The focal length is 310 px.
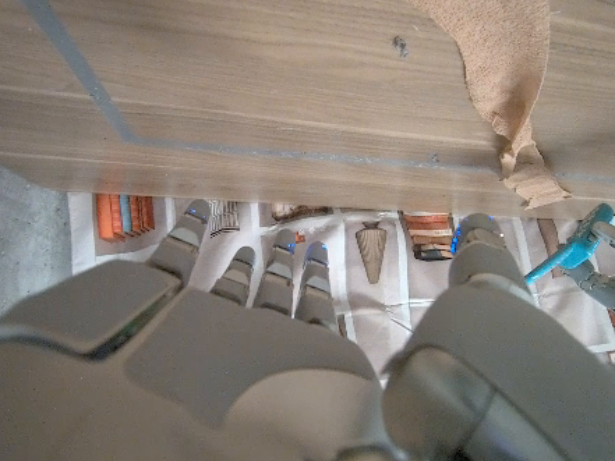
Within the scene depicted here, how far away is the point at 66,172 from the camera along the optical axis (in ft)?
1.622

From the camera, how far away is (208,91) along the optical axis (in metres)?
0.303

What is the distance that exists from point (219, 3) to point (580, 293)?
1033mm

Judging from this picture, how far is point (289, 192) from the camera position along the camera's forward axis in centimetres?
61.5

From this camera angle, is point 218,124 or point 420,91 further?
point 218,124

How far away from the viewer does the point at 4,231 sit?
48.4 cm

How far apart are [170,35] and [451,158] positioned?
387 mm

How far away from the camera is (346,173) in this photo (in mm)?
515

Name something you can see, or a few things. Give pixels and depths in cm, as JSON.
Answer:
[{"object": "wrap strip", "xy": [491, 60], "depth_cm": 26.9}]

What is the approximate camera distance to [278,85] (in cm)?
29.7

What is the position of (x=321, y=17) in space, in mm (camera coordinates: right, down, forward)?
(10, -141, 225)

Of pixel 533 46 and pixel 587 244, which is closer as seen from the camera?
pixel 533 46

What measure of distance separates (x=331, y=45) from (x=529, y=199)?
61.8cm

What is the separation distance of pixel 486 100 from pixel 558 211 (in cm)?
64.1

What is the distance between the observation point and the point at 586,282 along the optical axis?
42.5 cm

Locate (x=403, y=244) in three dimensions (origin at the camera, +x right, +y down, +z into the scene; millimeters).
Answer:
(227, 31, 737)

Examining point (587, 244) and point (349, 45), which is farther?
point (587, 244)

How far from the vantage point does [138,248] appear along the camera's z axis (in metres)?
0.625
